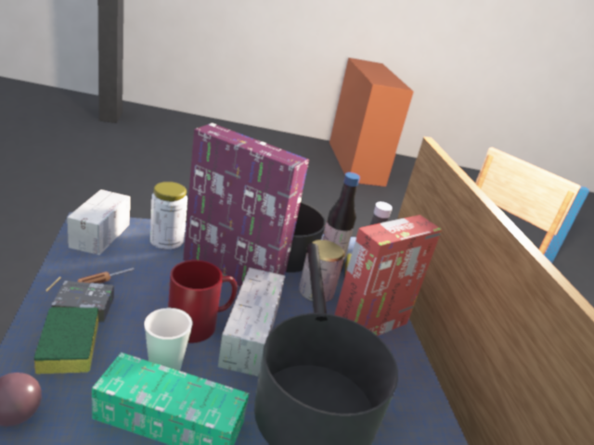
Question: What depth would a depth sensor at the camera report for the jar at <168, 215>?
Answer: Around 104.4 centimetres.

Question: How far away from the viewer does the can at <329, 269> sit?
Answer: Around 97.9 centimetres.

Question: Please determine how far apart the can at <329, 269> and the screwdriver at <100, 277> are.
Answer: Around 42.8 centimetres.

Question: How much extra depth does the box at <98, 222> have over the spot at pixel <368, 292>?
Answer: Around 13.8 centimetres.

Question: What's the camera's distance to the screwdriver at <100, 277>?
Answer: Around 95.1 centimetres.

Question: Nearer to camera: the spot at pixel <501, 240>, or the spot at pixel <89, 213>?
Answer: The spot at pixel <501, 240>.

Question: So how far away from us is the spot at pixel <460, 384> in this picture?
Answer: Around 92.0 centimetres.

